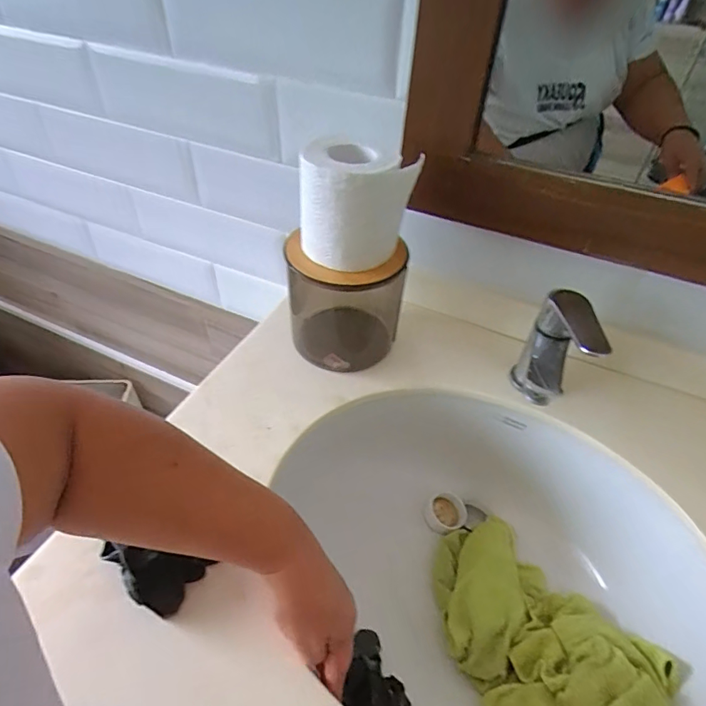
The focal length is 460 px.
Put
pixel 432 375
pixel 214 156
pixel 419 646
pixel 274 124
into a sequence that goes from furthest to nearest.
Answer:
pixel 274 124 → pixel 214 156 → pixel 432 375 → pixel 419 646

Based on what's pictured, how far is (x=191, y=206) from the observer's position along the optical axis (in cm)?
70.0

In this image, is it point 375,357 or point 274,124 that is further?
point 274,124

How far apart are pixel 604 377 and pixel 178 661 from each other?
1.686ft

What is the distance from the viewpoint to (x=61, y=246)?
2.910 ft

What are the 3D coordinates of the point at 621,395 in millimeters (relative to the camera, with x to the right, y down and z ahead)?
(316, 50, 546)

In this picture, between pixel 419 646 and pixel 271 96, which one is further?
pixel 271 96

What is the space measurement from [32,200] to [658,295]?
38.25 inches

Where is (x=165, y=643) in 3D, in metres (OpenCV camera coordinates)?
(-0.141, 0.218, 0.348)

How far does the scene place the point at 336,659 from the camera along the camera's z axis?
338 millimetres

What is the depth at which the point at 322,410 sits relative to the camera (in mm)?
499

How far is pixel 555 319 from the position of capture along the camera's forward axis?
1.559ft

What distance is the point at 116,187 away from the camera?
728 mm

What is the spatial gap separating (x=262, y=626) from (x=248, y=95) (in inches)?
24.13

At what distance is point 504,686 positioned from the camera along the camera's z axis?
0.435 meters

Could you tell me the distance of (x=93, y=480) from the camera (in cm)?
29.1

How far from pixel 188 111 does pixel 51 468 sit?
636 millimetres

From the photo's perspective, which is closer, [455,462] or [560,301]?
[560,301]

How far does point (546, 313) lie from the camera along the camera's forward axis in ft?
1.577

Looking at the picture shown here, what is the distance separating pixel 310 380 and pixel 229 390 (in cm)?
8.9

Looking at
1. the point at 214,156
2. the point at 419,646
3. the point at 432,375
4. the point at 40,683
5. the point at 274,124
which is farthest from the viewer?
the point at 274,124

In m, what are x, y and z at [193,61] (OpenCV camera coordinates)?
(-0.178, -0.326, 0.519)

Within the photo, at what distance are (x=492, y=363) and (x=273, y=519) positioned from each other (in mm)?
350
